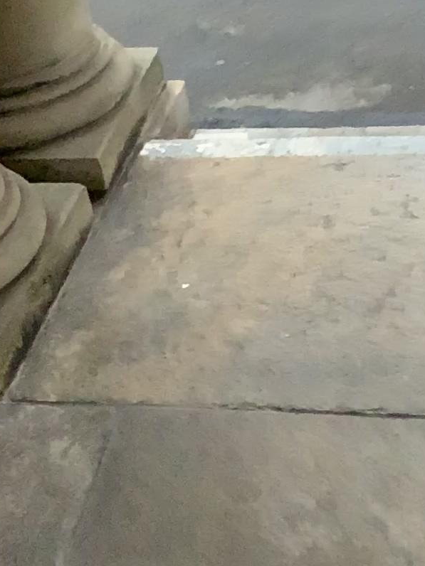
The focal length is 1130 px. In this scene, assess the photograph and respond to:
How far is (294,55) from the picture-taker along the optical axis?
3501mm

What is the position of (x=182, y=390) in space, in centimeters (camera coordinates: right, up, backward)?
(-5, -19, -200)

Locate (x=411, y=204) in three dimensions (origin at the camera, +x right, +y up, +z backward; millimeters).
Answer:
(424, 167, -2385)

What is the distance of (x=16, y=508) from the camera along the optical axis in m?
1.82

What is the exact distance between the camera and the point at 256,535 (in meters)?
1.71

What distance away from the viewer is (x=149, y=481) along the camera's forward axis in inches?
72.1

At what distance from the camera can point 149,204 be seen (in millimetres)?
2523

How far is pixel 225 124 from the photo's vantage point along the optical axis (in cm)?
317

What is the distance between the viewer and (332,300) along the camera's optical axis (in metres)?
2.14

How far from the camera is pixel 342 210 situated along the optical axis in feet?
7.88

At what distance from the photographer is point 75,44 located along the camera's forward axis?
2.55 meters
